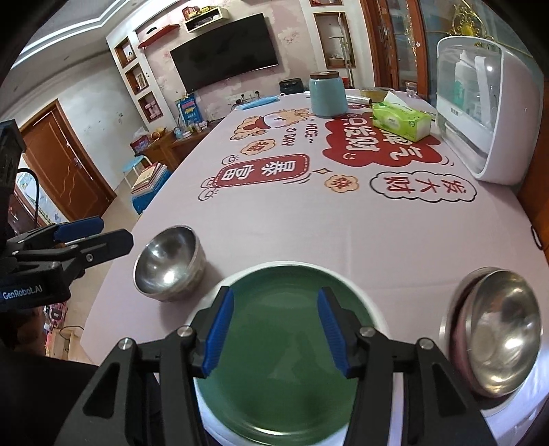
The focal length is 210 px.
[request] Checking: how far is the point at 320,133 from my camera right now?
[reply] About 47.4 cm.
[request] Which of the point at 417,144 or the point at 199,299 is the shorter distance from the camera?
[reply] The point at 199,299.
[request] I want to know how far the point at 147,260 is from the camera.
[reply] About 26.3 cm.
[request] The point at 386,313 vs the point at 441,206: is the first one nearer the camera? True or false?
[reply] True.
